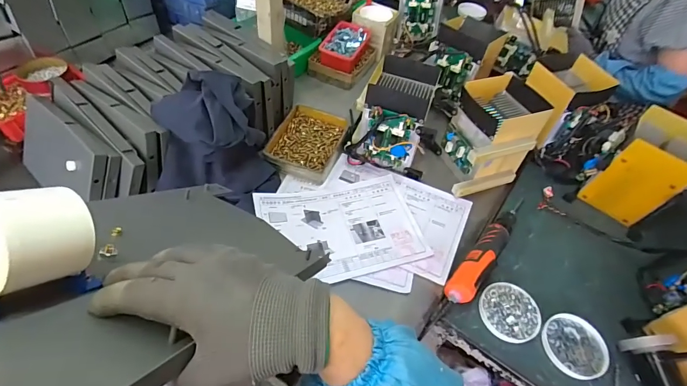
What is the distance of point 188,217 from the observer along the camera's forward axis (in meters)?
0.50

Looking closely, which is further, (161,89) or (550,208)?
(550,208)

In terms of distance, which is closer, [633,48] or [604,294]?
[604,294]

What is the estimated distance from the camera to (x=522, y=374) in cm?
58.0

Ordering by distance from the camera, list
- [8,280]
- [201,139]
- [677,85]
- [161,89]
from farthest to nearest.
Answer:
[677,85] → [161,89] → [201,139] → [8,280]

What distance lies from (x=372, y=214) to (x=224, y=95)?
34.9cm

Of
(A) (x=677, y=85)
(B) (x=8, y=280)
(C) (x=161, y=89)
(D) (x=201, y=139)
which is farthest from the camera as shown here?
(A) (x=677, y=85)

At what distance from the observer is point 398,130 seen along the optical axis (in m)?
0.73

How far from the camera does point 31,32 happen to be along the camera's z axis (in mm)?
818

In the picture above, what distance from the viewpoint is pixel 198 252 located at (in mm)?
293

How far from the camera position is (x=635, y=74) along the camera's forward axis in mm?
1247

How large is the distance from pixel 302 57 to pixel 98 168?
60.9 cm

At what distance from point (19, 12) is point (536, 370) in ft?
3.94

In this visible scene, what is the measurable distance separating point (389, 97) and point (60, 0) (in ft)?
2.56

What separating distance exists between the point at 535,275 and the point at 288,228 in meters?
0.49

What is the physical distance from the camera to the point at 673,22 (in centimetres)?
112.4

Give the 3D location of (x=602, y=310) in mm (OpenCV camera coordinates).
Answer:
(476, 217, 689)

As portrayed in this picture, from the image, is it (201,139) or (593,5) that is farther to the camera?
(593,5)

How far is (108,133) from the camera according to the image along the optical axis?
2.018ft

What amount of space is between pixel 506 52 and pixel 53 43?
3.881ft

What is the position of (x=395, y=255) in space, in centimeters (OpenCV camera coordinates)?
(9.4, 11.4, 67.8)

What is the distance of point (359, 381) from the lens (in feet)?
0.82

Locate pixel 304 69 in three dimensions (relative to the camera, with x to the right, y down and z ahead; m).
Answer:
(-0.108, -0.343, 1.036)
